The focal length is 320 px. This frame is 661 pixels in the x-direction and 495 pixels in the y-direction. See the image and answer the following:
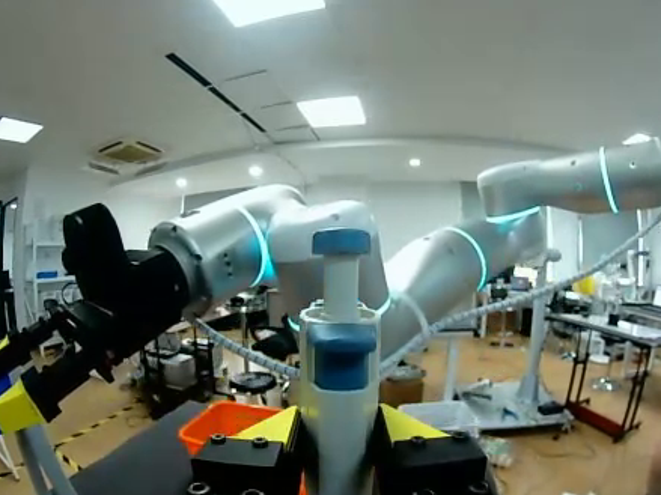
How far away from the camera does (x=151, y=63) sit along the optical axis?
6.072 ft

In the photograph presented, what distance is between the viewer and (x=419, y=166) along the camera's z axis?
449.2 centimetres

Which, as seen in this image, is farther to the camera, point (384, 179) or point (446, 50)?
point (384, 179)

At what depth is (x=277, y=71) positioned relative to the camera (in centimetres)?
227.5

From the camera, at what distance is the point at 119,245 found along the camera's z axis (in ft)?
0.626

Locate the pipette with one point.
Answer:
(336, 411)

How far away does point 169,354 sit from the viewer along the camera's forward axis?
2.412m

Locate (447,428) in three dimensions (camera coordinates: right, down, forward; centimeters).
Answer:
(69.4, 104.1, 156.3)

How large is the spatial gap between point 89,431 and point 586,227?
23.502 ft

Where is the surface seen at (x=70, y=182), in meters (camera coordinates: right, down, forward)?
(-3.948, -1.150, 3.611)

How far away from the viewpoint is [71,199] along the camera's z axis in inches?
143.97

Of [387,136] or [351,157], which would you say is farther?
[351,157]

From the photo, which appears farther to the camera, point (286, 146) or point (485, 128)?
point (286, 146)

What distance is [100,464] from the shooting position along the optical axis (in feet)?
1.173

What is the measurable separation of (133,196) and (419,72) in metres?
5.107

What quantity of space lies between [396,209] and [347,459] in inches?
208.68

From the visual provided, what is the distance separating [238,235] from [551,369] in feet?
12.110

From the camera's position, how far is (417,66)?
2155 millimetres
